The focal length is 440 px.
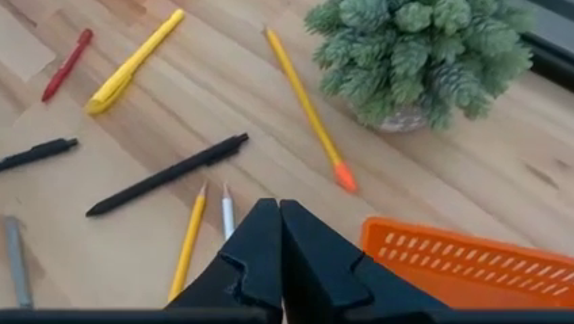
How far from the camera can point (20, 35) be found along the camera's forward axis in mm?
420

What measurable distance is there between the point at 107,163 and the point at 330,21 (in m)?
0.215

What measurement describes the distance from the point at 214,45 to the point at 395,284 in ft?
1.231

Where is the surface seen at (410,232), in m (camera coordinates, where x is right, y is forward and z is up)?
(0.075, 0.281, -0.043)

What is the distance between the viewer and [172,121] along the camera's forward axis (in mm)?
377

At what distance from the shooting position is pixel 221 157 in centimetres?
36.2

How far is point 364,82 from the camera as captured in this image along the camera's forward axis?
0.928 ft

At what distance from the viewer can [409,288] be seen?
0.068 metres

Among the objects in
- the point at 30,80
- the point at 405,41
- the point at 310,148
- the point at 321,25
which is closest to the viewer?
the point at 405,41

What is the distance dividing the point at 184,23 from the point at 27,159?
0.633ft

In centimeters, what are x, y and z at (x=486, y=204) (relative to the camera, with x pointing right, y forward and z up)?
(14.7, 34.6, -3.1)

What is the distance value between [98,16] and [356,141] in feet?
0.950

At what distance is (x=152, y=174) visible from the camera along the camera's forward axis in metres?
0.357

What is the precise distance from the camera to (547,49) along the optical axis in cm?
37.9

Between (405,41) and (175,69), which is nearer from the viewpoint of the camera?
(405,41)

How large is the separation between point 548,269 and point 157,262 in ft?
0.845

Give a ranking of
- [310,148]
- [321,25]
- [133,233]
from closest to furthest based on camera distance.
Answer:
[321,25]
[133,233]
[310,148]

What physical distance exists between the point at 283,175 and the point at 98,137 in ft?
0.547

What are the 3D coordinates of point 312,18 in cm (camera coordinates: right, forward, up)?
(1.8, 31.7, 10.4)

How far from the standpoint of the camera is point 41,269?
0.326 metres

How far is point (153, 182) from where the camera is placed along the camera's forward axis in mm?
347

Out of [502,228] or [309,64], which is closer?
[502,228]

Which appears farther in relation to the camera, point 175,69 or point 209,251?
point 175,69
